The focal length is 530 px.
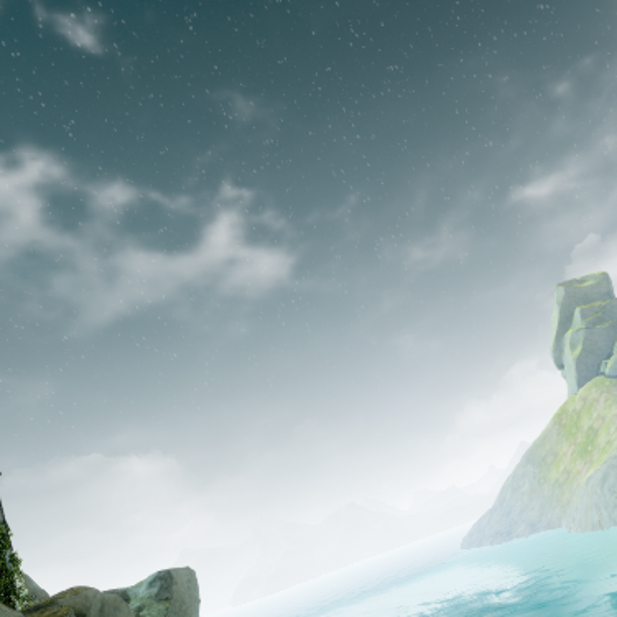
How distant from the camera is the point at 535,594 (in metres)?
35.1

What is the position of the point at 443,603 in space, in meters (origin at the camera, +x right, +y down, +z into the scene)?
(13.37, 29.08, 47.46)

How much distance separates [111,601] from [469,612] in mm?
39008

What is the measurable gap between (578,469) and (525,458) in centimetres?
1153

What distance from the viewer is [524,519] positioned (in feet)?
162

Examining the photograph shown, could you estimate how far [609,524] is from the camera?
30.4 m

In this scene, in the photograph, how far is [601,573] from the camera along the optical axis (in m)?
28.5

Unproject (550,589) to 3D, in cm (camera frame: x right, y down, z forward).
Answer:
(1728, 2010, 3378)

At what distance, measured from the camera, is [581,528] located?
109 ft

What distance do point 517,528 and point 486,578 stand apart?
733 cm

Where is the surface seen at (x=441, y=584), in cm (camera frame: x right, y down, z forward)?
(1436, 2968, 5181)

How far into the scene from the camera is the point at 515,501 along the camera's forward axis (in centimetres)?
5406

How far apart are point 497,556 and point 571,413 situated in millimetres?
18334

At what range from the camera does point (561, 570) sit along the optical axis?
3690 cm

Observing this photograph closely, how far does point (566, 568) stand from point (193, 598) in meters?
29.3

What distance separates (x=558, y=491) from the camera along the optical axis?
46425 mm

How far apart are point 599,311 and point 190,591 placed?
5815cm

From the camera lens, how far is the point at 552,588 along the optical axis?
111 ft
